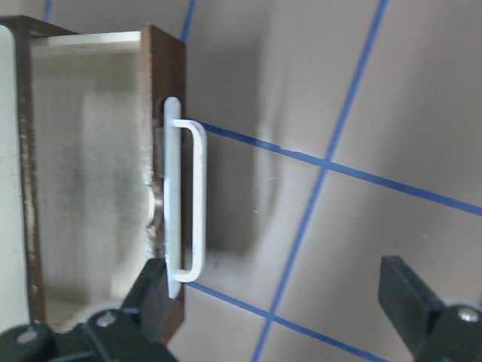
Input: Is the handle at (178, 275) on the gripper's right or left side?
Output: Left.
Input: Teleop check — nudging the hand 20 inches forward, would it still be short of the handle at (178, 275)?
Output: No.
